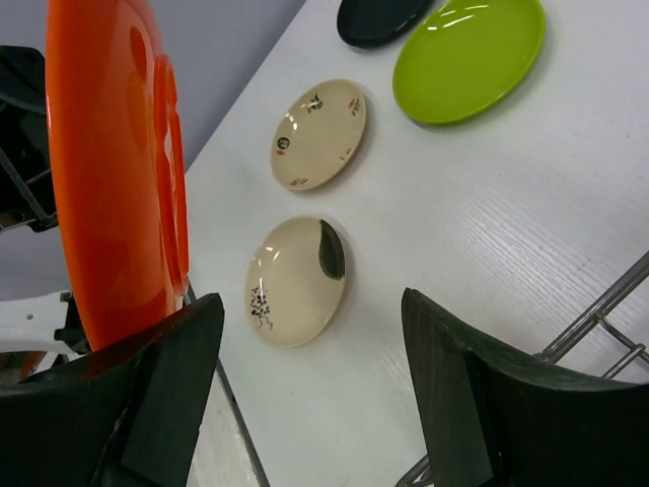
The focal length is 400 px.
Gust hitting the lime green plate located at (474, 50) on its centre-facing side: would it move right or left in the photo?

right

If the gripper is at the image centre, which way, left or right, must it move in the image to reach the lime green plate located at (474, 50)?

right

If one sentence says the dish rack located at (553, 352) is not left of centre and another says the dish rack located at (553, 352) is not right of centre, which sentence is wrong, the first or the second?

the second

If the gripper is at the image centre, which way, right or left, must it move in the image to get away from the dish rack located at (553, 352)?

left

